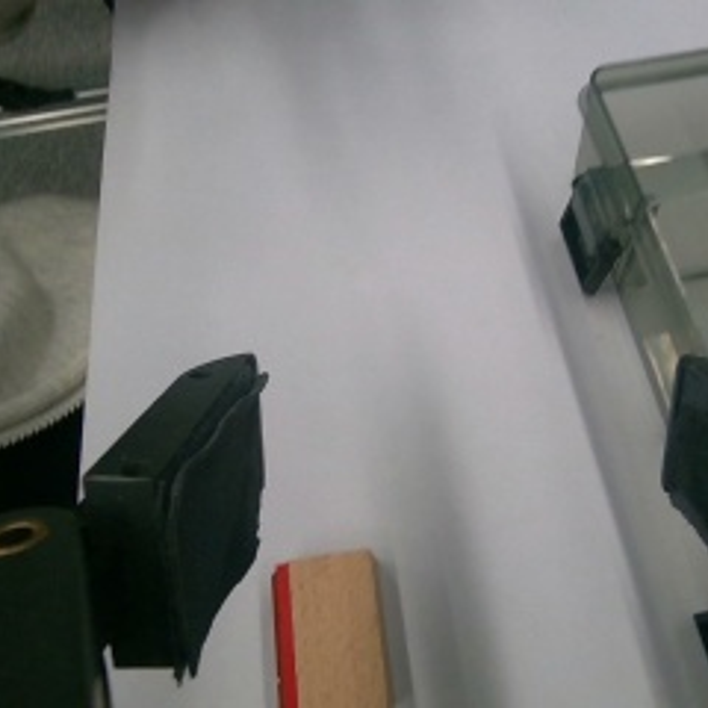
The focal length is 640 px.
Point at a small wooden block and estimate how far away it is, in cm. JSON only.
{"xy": [328, 618], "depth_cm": 14.8}
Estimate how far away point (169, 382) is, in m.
0.195
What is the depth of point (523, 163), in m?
0.221
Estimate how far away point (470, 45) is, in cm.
24.7
